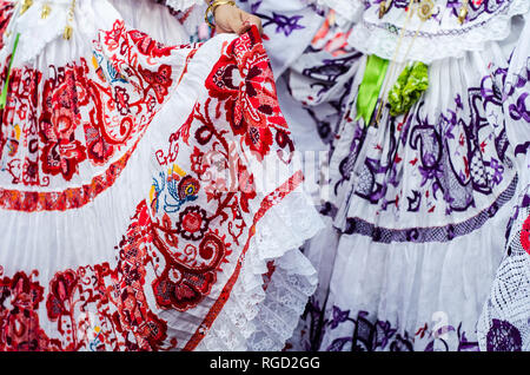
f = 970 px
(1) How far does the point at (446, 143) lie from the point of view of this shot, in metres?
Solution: I'd estimate 2.110 m.
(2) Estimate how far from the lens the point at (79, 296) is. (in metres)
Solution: I'd estimate 2.090 m.
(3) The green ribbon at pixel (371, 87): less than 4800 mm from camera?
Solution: yes
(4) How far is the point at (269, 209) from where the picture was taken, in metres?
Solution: It's 1.833 m away.
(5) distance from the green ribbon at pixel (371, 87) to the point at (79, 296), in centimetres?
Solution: That's roughly 80.7 cm.
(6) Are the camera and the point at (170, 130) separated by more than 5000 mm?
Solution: no
